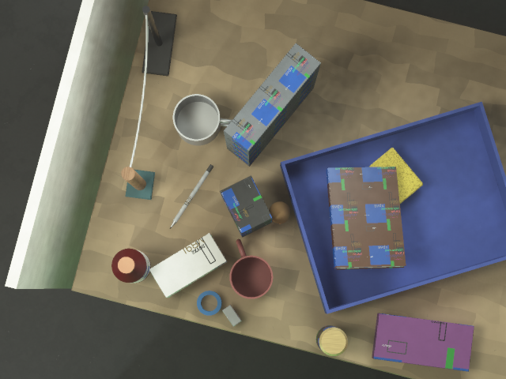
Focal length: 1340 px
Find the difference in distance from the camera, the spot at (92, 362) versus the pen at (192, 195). 0.84 m
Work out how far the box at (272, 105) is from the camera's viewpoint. 2.33 m
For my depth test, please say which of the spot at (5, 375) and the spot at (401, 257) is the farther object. The spot at (5, 375)
